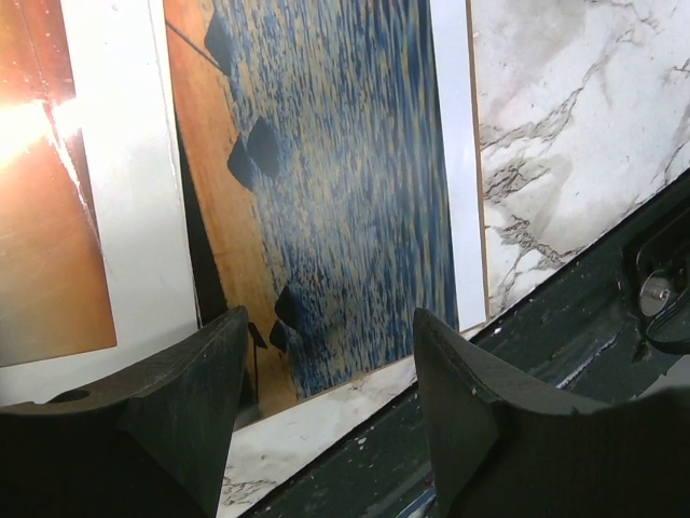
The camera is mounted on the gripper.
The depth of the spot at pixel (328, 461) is 19.1 cm.
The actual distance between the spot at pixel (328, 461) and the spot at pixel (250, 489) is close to 3.6 cm.
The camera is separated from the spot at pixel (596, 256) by 23.6 cm.
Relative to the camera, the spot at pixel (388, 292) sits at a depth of 17.7 cm.
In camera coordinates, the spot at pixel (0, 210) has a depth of 11.5 cm.
